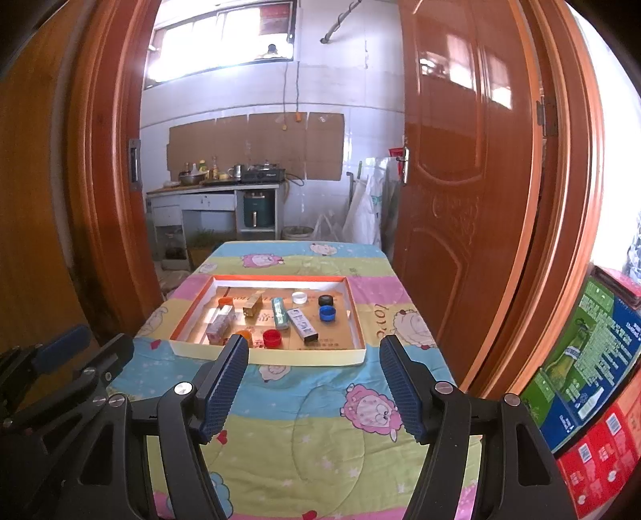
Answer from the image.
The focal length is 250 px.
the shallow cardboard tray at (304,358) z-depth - 0.33m
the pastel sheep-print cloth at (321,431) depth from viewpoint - 0.24m
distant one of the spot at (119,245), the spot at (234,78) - the spot at (234,78)
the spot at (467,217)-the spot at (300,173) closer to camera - the spot at (467,217)
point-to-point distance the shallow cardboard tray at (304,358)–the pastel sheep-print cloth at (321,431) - 0.11m
